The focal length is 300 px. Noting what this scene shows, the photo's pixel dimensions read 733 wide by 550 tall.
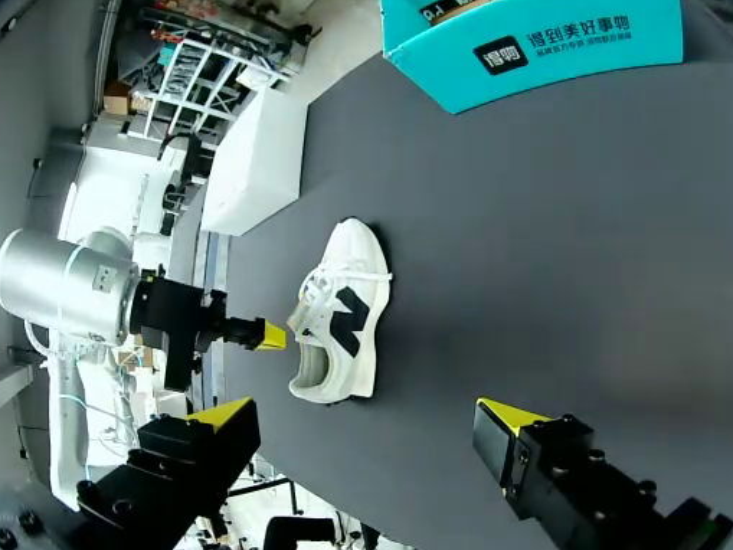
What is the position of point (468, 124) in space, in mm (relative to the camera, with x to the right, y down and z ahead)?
(150, -224, 390)

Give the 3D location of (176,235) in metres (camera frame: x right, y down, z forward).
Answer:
(-1.586, -0.354, 2.161)

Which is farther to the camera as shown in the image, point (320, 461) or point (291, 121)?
point (291, 121)

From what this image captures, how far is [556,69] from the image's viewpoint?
0.266 metres

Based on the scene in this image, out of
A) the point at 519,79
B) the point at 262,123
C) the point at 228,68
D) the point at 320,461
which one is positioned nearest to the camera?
the point at 519,79

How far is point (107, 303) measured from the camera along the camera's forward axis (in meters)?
0.215

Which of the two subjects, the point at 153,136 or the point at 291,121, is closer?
the point at 291,121

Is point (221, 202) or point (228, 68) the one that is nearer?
point (221, 202)

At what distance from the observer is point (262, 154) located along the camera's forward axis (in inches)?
24.68

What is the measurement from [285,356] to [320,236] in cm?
28.0

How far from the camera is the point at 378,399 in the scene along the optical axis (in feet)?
1.468

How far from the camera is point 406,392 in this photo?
1.347ft

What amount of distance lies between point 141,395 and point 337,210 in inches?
198.37

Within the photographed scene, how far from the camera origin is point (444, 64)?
30.4 centimetres

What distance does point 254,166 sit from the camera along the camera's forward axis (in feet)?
1.997

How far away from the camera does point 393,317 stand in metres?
0.448

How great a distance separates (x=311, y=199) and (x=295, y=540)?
1.758 m

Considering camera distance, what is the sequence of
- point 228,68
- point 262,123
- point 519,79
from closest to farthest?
point 519,79
point 262,123
point 228,68

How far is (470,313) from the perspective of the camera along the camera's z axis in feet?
1.185

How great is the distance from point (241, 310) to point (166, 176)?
15.236 feet

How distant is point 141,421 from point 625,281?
553.5 cm

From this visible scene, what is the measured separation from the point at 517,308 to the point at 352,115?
517 mm

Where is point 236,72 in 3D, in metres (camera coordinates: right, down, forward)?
(-1.845, -2.943, 3.346)
